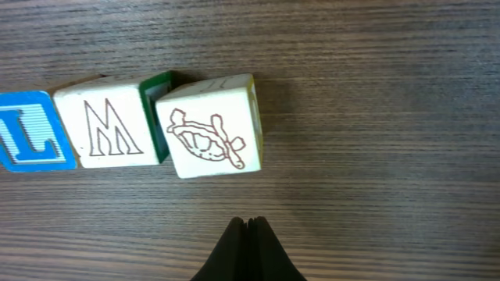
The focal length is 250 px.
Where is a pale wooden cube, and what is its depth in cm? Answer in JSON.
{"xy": [207, 112], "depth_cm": 8.0}
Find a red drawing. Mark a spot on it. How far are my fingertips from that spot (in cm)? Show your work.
Where the fingertips would meet: pixel (248, 230), depth ≈ 9.5 cm
Red drawing: pixel (204, 139), depth ≈ 8.3 cm
Forward = object depth - fingertip depth = 8.3 - 9.5 = -1.2 cm
Right of the fingertips ≈ -1.4 cm
Down from the fingertips ≈ -3.4 cm
Total distance = √(forward² + right² + down²) = √((-1.2)² + (-1.4)² + (-3.4)²) = 3.9 cm
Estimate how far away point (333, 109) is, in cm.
10.6
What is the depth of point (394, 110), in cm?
10.4
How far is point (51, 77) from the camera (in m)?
0.111
